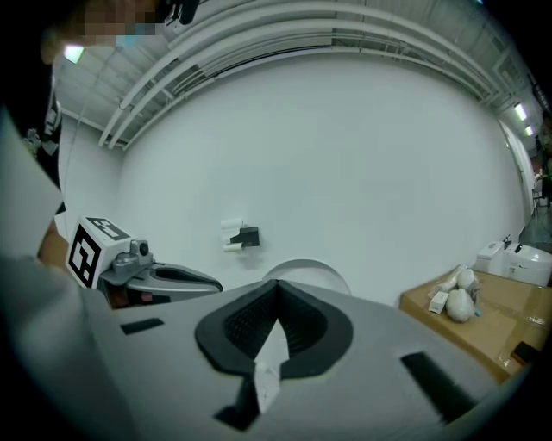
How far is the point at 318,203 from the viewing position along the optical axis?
2.020 feet

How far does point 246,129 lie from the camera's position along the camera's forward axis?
29.30 inches

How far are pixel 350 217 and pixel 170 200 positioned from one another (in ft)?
4.011

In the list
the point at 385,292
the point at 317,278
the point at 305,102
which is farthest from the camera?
the point at 305,102

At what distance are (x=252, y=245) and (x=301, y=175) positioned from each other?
442mm

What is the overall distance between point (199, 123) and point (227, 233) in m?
0.990

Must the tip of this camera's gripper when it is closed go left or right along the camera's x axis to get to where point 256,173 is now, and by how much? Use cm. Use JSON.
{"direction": "left", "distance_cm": 10.9}

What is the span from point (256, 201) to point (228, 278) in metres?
0.478

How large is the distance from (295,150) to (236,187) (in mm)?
388

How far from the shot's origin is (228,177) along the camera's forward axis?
2.414 feet

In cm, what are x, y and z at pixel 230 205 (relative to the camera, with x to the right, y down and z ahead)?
(-26.7, -6.0, 71.7)

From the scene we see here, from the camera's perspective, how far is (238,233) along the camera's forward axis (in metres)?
0.569

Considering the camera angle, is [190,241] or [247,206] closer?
[247,206]

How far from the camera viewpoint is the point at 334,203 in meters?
0.600

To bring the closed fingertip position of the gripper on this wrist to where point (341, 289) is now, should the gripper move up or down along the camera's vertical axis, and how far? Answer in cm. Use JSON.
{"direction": "down", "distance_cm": 20.1}

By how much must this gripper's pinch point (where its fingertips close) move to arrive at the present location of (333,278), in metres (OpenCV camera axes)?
(0.199, 0.163, 0.295)

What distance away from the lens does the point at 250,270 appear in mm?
662

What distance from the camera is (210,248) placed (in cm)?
72.7

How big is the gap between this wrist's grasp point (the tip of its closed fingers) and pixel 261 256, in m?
0.576

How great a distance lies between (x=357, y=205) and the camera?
22.60 inches

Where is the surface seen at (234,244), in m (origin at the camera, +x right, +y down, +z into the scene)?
(-0.204, 0.134, 0.589)

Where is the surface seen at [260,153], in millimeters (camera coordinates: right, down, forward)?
(-101, -360, 705)

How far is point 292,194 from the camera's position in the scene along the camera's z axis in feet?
2.121

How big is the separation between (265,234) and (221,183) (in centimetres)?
41.8

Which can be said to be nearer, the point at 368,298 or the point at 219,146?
the point at 368,298

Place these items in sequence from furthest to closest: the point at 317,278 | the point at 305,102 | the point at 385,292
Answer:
the point at 305,102 > the point at 385,292 > the point at 317,278

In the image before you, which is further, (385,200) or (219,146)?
(219,146)
